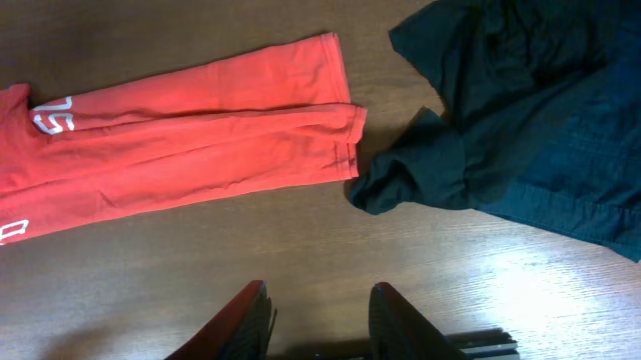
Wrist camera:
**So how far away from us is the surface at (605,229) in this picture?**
14.1in

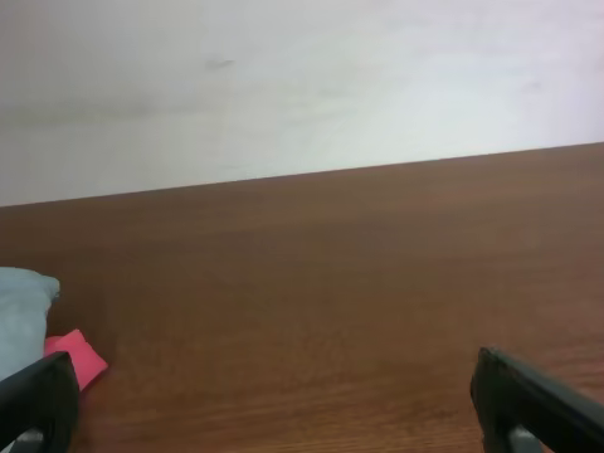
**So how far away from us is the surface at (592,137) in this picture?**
25.7in

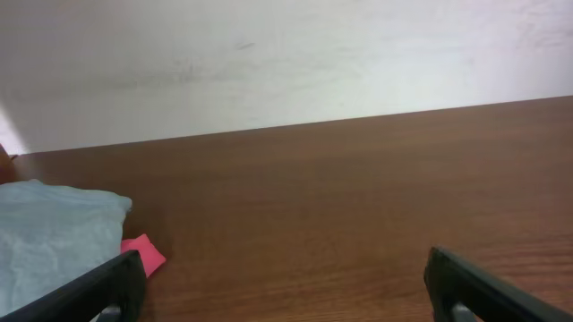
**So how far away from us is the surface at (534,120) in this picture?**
21.6in

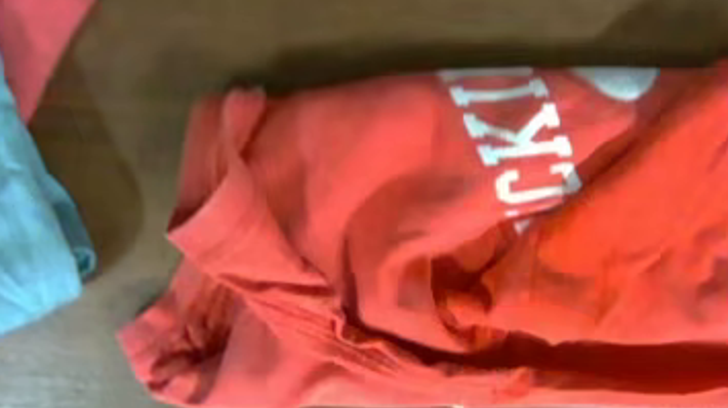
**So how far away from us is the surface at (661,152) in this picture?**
11.1in

